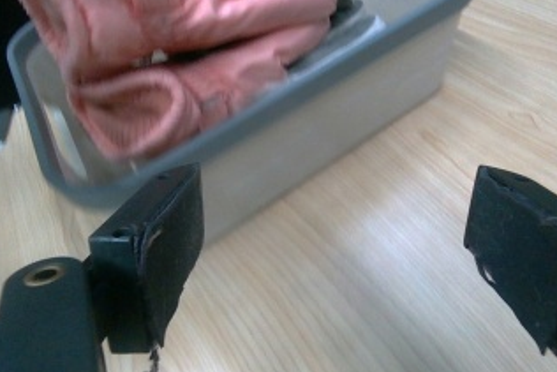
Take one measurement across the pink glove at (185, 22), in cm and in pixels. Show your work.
Physical size ≈ 13.3 cm
Opposite edges: (34, 22), (307, 22)
Size in pixels = 307 − 34 = 273 px
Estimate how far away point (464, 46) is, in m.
0.313
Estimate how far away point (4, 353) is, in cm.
4.7
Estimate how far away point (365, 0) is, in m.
0.326
